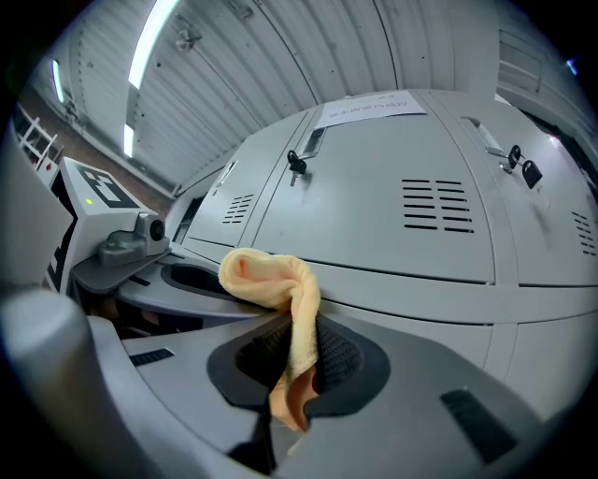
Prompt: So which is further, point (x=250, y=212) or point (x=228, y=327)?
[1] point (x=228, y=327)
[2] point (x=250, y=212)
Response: [2] point (x=250, y=212)

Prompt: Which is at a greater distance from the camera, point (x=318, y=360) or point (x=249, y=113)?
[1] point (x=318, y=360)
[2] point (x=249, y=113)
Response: [2] point (x=249, y=113)

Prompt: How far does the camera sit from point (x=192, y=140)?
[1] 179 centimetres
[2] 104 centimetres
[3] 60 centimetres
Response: [1] 179 centimetres

